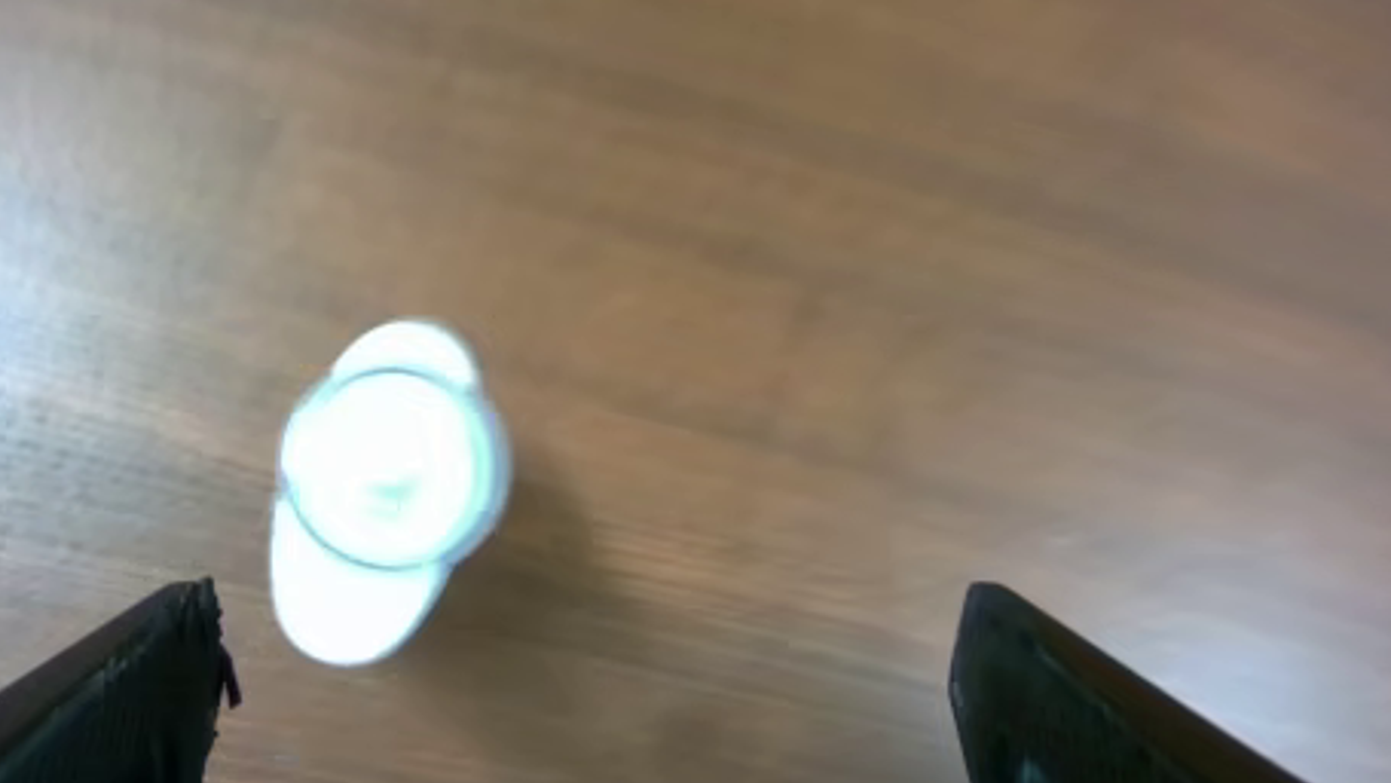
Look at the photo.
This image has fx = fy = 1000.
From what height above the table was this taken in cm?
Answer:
28.4 cm
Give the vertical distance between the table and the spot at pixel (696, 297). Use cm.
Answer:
0.0 cm
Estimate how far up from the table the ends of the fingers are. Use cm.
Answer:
18.5 cm
